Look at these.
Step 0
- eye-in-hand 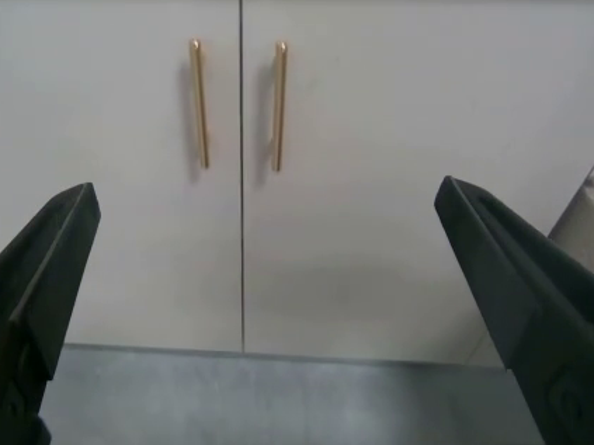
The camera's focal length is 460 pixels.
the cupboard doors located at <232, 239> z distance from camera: 674 millimeters
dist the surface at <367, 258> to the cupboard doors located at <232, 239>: 208 millimeters
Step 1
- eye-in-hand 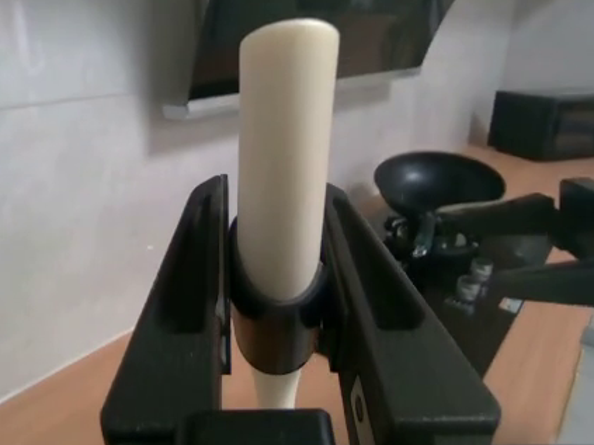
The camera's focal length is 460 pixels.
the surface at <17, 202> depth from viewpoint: 586 millimeters
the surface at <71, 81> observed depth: 607 millimeters
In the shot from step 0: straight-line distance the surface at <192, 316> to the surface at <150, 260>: 167 millimeters
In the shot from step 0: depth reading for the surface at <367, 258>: 718 millimeters
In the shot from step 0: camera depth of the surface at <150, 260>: 702 millimeters
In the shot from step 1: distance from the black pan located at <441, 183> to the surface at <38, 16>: 997 millimeters
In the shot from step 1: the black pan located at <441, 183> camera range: 1235 millimeters
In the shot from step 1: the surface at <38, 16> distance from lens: 547 millimeters
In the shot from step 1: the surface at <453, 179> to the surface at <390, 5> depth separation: 281 millimeters
